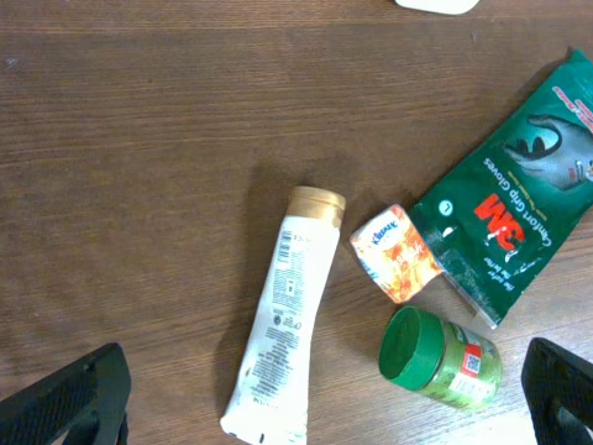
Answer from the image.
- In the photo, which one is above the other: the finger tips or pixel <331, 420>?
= the finger tips
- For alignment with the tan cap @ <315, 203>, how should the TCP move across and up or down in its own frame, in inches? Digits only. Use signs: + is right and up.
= -0.4, -2.2
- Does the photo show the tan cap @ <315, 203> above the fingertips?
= yes
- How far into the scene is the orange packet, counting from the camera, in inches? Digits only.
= 13.9
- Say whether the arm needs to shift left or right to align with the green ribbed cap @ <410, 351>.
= right
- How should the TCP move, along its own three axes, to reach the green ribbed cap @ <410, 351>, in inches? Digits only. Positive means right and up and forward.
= 2.6, -6.2, 6.7
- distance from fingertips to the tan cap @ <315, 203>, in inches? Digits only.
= 9.2
